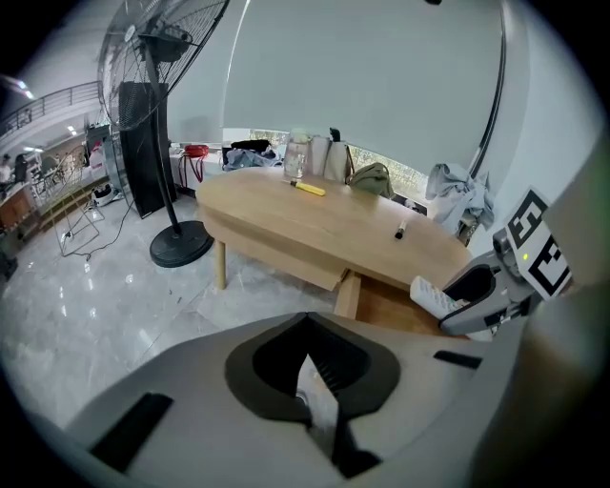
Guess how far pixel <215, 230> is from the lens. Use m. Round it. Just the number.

0.36

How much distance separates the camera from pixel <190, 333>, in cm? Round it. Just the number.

40

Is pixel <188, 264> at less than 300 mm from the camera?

No.

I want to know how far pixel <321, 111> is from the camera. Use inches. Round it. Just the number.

25

